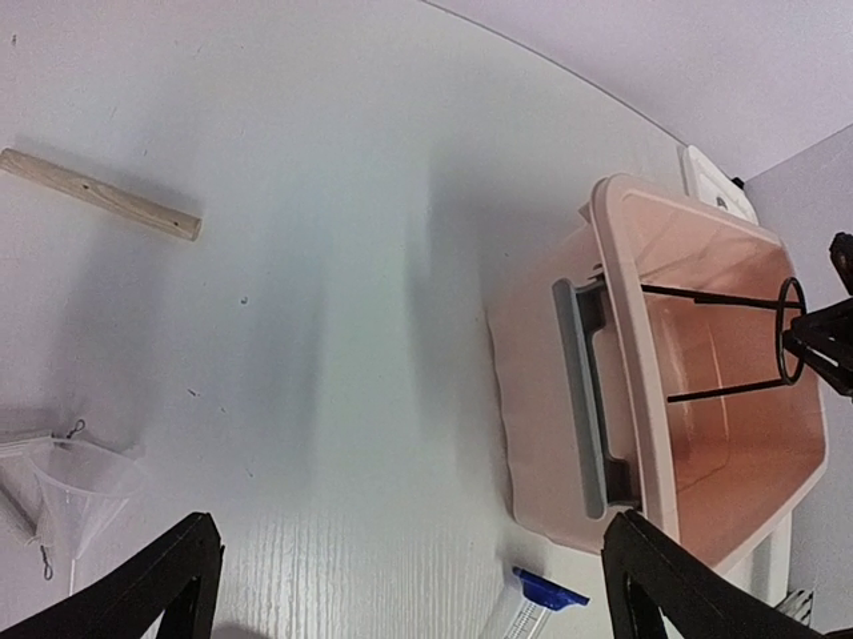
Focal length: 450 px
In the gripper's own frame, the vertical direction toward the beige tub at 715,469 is down.
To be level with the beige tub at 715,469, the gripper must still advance 19.1 centimetres.
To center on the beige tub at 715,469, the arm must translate right.
